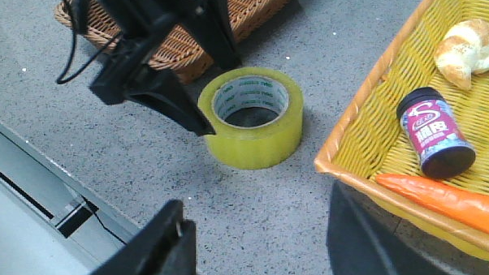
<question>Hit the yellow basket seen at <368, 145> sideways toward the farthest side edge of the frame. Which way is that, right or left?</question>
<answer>left</answer>
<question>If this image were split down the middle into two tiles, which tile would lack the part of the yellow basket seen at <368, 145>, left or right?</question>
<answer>left</answer>
